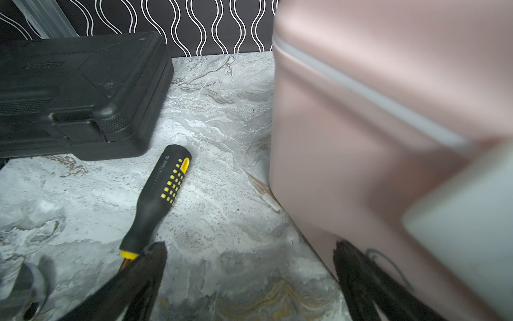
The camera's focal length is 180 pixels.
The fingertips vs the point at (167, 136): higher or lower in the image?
lower
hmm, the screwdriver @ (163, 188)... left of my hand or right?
left
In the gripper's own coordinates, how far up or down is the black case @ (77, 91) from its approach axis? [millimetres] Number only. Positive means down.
-58
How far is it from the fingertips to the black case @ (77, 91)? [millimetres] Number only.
215
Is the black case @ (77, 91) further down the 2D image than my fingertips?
no
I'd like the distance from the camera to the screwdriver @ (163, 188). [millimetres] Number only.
154
